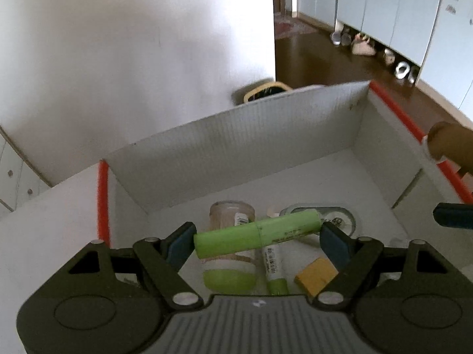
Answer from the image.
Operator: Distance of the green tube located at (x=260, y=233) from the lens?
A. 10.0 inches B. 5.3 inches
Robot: B. 5.3 inches
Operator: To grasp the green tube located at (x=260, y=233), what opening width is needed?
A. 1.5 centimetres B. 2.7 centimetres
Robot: A. 1.5 centimetres
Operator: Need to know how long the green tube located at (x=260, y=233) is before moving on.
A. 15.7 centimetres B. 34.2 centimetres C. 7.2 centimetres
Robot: C. 7.2 centimetres
